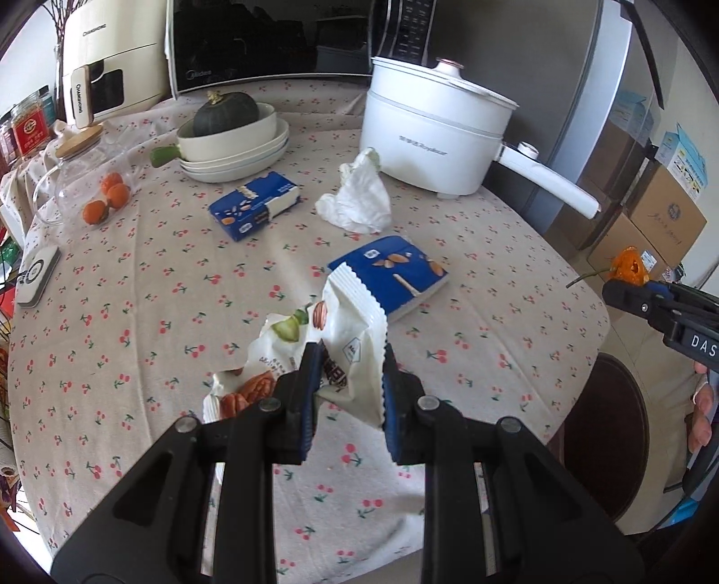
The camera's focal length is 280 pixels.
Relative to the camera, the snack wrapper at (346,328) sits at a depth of 0.122 m.
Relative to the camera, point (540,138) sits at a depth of 0.388 m.
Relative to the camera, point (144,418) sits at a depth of 0.147 m.
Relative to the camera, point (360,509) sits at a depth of 0.135 m.
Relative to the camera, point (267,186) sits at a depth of 0.288 m.
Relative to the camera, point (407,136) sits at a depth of 0.317 m.
